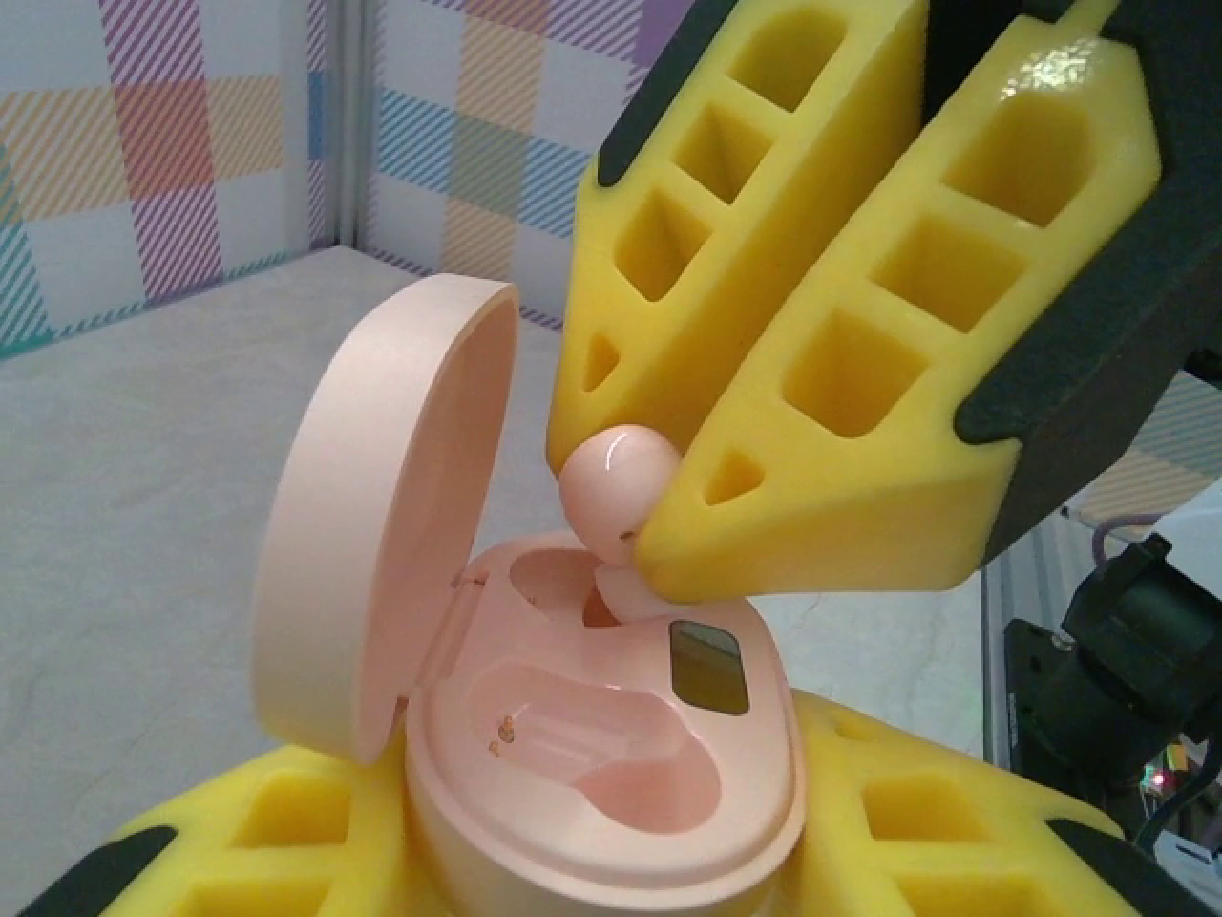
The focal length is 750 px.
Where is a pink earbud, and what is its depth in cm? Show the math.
Location: (617, 476)
Edge pixels: (583, 541), (640, 427)
Span in pixels = √((640 − 583)² + (541 − 427)²) = 127 px
True span ≈ 1.4 cm
Distance = focal length × true span / span in pixels = 750 × 1.4 / 127 = 8.3 cm
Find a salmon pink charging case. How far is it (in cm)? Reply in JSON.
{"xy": [604, 763], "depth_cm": 7.1}
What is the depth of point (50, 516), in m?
0.430
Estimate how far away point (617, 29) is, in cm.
67.0
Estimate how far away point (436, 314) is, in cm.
6.4
